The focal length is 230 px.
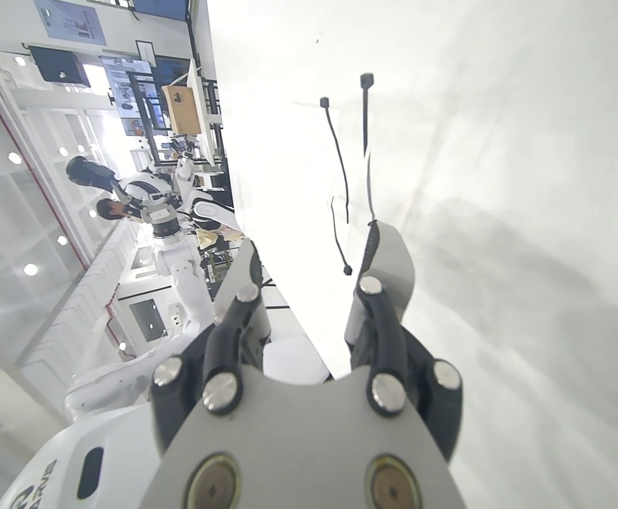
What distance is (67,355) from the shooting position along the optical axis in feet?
11.742

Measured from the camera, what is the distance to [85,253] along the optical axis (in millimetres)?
4593

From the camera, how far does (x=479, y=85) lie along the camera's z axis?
0.309 ft

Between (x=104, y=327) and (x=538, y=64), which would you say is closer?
(x=538, y=64)

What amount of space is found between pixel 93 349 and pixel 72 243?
2.243 m

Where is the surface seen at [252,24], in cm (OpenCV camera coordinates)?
(-8.2, -29.7, 28.9)

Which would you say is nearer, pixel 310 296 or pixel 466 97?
pixel 466 97

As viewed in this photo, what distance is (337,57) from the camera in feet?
0.538

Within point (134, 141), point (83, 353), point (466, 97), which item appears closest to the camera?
point (466, 97)

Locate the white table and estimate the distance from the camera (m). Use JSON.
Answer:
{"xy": [482, 144], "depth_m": 0.098}

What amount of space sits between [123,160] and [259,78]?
5.850 metres

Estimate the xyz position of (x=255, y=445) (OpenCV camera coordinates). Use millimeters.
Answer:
(-13, 46, 49)

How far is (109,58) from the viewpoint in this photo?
3.590 m

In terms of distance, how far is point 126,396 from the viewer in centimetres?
56.3

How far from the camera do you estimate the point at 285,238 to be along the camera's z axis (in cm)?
35.3

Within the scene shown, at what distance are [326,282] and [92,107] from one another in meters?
6.073

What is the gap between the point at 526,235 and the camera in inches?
3.59

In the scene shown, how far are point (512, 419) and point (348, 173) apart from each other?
179 millimetres
